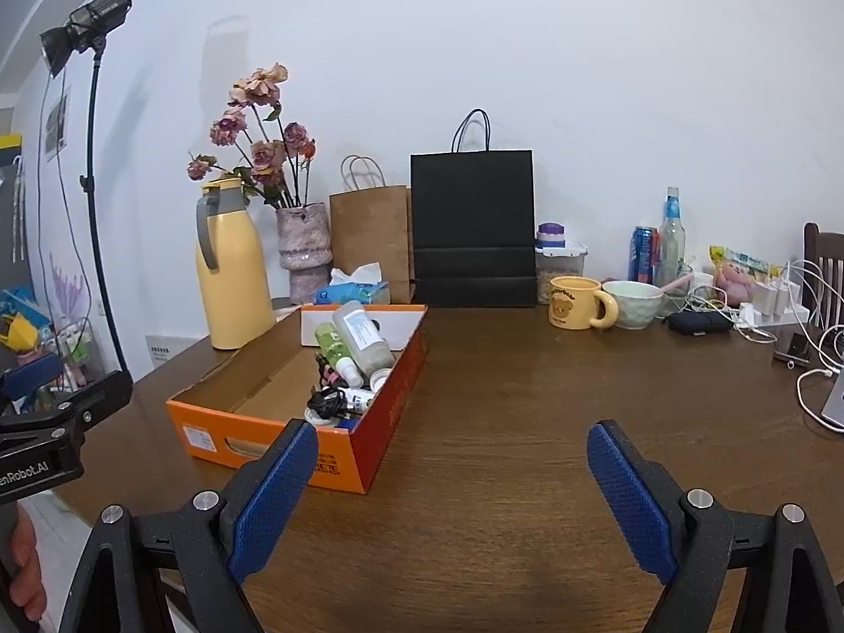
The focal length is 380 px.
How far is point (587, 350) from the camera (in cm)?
54.9
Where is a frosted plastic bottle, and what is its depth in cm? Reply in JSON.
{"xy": [368, 350], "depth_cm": 41.1}
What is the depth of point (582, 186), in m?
0.77
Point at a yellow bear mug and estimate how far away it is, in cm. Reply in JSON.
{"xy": [575, 298], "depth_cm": 61.3}
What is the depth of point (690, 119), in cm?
67.3
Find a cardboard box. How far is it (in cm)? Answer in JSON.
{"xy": [230, 416], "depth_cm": 27.9}
